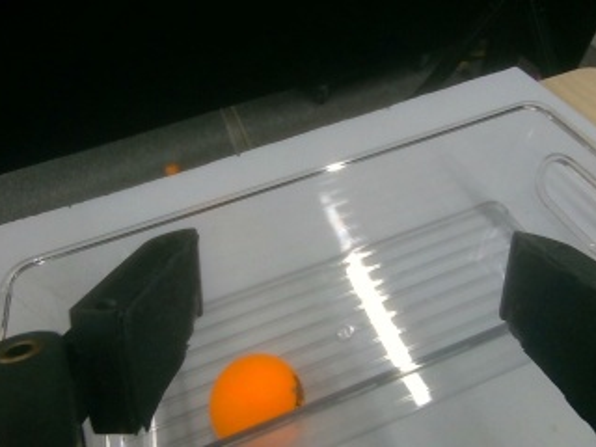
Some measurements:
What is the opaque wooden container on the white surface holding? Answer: The container is clear plastic, not opaque wood.
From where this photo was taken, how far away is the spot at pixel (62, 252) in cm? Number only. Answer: 17.1
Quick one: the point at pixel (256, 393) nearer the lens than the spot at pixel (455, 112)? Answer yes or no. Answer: yes
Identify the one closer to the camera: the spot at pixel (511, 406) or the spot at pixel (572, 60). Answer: spot at pixel (511, 406)
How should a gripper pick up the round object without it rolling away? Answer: Close the fingers gently and evenly on opposite sides, around its middle.
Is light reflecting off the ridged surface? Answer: Yes, in a bright streak.
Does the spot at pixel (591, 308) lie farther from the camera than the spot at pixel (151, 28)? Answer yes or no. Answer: no
